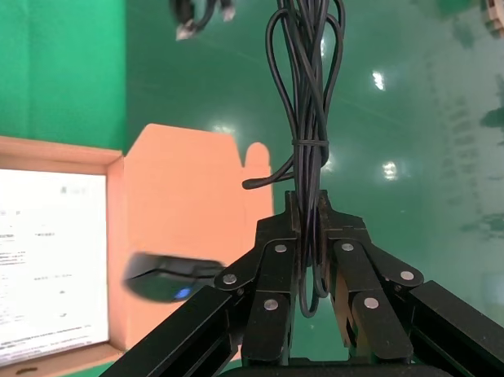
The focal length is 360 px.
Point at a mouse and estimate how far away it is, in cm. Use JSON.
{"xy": [165, 278], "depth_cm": 43.6}
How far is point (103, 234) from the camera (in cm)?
44.4
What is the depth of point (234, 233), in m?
0.519
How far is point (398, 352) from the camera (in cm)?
7.5
